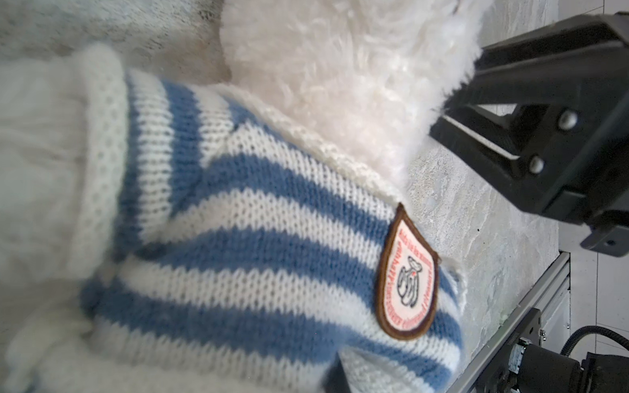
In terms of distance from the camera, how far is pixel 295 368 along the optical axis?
2.63 inches

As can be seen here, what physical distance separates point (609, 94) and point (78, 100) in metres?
0.163

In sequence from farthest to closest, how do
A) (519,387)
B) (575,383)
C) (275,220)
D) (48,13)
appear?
(519,387) > (575,383) > (48,13) > (275,220)

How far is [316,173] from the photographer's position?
8.1cm

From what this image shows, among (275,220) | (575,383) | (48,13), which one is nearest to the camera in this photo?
(275,220)

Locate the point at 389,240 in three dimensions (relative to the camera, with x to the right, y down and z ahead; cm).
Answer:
(2.4, 1.4, 8.7)

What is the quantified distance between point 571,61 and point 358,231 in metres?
0.103

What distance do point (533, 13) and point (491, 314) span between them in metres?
0.398

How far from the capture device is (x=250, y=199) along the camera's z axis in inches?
2.81

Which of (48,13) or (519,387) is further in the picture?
(519,387)

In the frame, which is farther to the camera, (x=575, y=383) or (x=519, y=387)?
(x=519, y=387)

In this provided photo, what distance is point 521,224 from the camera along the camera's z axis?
15.43 inches

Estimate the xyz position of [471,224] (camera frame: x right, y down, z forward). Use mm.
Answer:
(177, 31, 300)

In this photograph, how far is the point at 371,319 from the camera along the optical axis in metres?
0.083

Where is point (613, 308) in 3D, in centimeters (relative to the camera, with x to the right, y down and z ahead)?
(59.1, 20.6, 51.4)

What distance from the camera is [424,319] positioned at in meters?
0.094

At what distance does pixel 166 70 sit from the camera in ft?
0.410

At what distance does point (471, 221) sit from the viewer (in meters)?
0.302

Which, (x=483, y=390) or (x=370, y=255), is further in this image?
(x=483, y=390)

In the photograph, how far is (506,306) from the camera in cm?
37.1

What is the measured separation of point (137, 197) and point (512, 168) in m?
0.157

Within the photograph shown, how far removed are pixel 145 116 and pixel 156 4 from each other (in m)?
0.090
